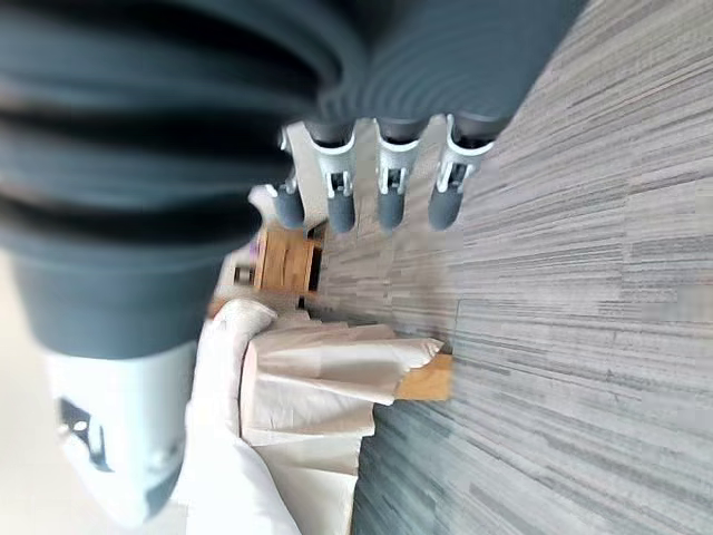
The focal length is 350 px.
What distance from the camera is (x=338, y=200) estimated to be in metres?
0.17

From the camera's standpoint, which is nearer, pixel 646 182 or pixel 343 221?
pixel 343 221

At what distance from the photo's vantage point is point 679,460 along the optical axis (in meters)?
0.53

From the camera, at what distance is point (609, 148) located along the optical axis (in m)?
0.70

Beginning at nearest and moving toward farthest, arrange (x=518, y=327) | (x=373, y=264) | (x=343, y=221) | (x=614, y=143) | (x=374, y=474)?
1. (x=343, y=221)
2. (x=614, y=143)
3. (x=518, y=327)
4. (x=374, y=474)
5. (x=373, y=264)

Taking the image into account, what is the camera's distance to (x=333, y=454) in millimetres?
884

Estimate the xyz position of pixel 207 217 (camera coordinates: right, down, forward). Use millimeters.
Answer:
(-24, -12, 63)

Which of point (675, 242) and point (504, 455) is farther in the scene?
point (504, 455)

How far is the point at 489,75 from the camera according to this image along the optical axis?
2.83 inches

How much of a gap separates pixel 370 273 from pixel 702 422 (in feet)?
3.96

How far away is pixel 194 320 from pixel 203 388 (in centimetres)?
101.5

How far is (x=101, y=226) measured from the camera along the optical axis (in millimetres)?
57

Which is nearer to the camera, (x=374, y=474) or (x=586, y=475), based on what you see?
(x=586, y=475)

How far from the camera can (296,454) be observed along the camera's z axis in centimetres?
85.7

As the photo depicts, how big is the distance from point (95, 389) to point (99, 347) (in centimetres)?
1.2

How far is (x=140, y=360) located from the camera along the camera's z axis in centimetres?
7.4

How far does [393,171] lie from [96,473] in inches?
5.35

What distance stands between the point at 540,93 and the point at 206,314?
3.532ft

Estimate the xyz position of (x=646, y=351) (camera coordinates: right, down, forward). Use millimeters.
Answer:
(524, 111, 596)

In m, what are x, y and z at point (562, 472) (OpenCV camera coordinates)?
(0.442, 0.369, 0.697)

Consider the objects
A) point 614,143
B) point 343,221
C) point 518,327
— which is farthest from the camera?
point 518,327

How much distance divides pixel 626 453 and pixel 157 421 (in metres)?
0.79

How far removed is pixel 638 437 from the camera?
23.14 inches
